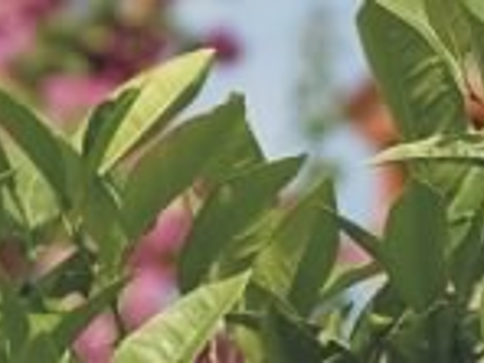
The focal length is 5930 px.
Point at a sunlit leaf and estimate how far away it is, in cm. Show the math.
Position in the image: (148, 106)
Edges: (89, 161), (210, 50)
Span in pixels = √((210 − 89)² + (161 − 50)²) = 164 px
Real span ≈ 5.8 cm
Distance = focal length × real span ÷ span in pixels = 5930 × 5.8 ÷ 164 = 209.7 cm
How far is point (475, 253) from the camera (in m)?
2.005
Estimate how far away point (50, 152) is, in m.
2.050
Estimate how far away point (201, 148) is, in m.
2.036
